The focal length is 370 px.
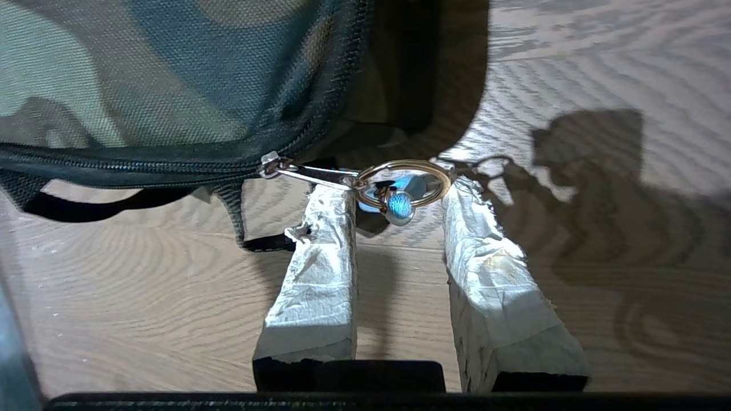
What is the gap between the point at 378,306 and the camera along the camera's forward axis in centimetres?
30.1

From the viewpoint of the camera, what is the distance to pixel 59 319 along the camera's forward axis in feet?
1.450

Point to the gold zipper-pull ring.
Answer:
[402, 182]

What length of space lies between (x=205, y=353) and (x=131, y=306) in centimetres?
10.3

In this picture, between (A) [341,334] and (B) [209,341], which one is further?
(B) [209,341]

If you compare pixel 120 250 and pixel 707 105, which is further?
pixel 120 250

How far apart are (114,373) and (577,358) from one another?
51.5 cm

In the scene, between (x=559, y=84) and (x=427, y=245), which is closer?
(x=559, y=84)

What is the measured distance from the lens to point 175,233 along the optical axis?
1.182 feet

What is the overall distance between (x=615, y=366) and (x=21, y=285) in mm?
633

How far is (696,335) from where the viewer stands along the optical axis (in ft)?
0.762

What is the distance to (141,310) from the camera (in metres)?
0.393

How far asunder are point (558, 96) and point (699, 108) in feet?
0.250

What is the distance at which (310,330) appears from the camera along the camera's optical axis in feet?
0.238

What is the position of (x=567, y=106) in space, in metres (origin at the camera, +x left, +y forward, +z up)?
(-0.129, 0.235, 0.066)

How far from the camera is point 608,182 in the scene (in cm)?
23.5

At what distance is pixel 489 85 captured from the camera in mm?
249

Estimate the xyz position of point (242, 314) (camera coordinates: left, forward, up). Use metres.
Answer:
(0.118, 0.348, -0.100)
